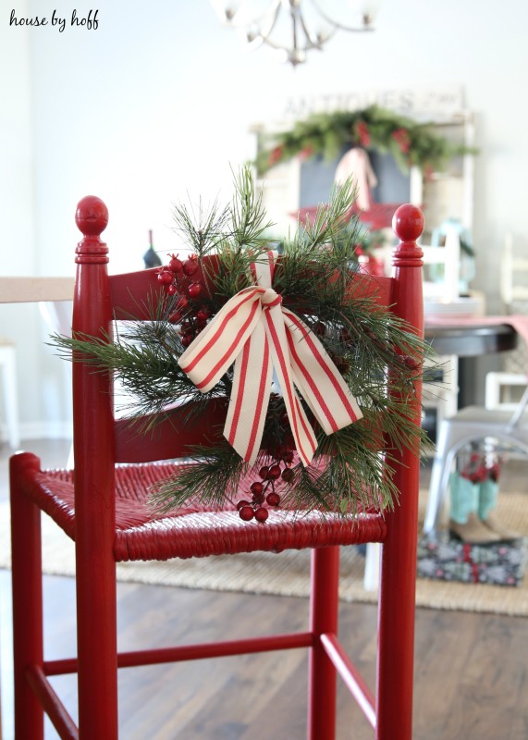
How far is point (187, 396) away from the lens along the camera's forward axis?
0.85m

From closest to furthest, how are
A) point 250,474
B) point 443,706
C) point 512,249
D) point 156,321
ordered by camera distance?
point 156,321 → point 250,474 → point 443,706 → point 512,249

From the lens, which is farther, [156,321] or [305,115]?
[305,115]

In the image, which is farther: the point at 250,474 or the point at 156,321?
the point at 250,474

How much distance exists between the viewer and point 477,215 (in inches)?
168

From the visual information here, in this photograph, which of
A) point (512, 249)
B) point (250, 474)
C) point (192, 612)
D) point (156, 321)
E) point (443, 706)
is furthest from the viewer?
point (512, 249)

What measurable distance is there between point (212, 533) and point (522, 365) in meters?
3.41

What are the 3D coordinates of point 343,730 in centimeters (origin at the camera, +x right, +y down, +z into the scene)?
(14, 64, 161)

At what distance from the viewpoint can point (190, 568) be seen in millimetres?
2488

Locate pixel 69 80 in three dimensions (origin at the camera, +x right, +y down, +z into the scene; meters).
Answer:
(-0.98, -1.46, 4.57)

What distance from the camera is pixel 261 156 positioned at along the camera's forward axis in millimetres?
4371

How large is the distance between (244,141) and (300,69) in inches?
17.0

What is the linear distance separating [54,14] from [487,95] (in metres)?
2.16

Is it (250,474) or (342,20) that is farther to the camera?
(342,20)

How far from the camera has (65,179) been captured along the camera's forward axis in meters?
4.61

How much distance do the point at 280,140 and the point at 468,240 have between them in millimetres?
1016

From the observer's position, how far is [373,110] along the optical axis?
163 inches

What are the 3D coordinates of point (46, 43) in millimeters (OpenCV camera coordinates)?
(-1092, -1643, 4570)

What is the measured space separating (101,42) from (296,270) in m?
4.08

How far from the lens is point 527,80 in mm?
4121

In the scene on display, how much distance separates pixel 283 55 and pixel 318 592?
87.1 inches

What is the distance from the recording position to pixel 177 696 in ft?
5.68

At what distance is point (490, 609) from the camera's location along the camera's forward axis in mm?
2193
